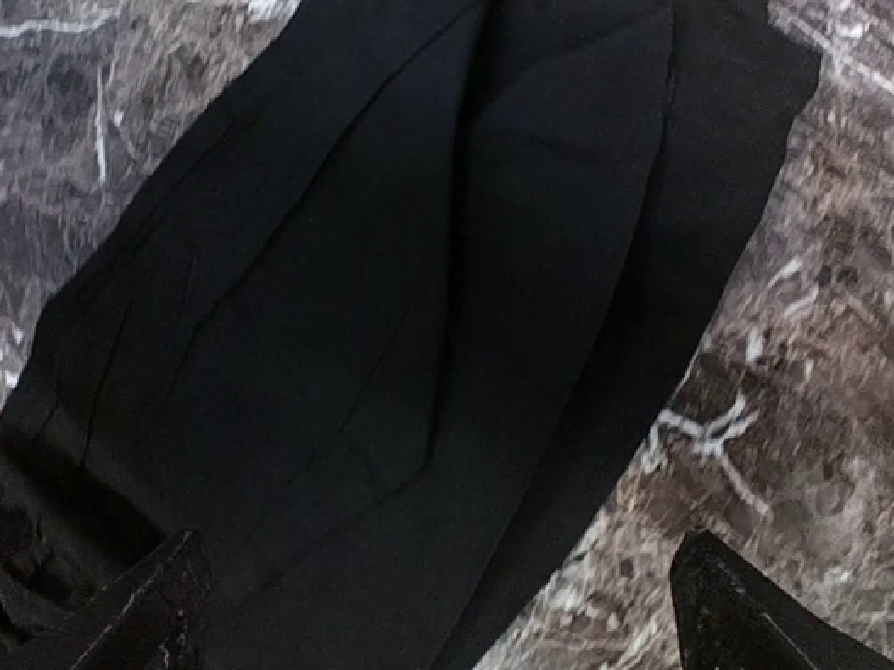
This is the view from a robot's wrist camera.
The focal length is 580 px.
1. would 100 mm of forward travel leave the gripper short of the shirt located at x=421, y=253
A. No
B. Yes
B. Yes
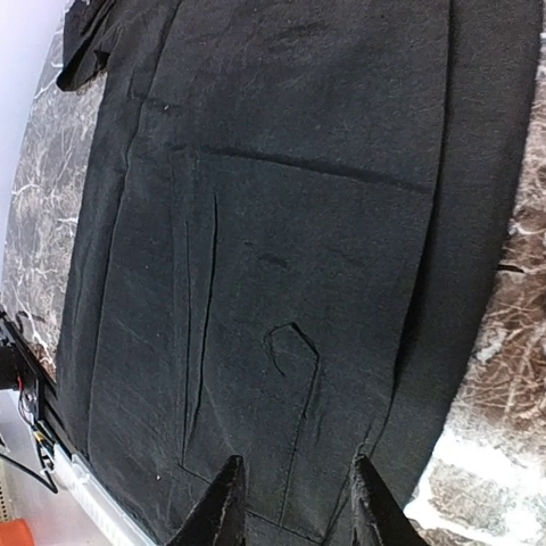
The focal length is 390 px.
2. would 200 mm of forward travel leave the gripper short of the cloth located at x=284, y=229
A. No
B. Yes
A. No
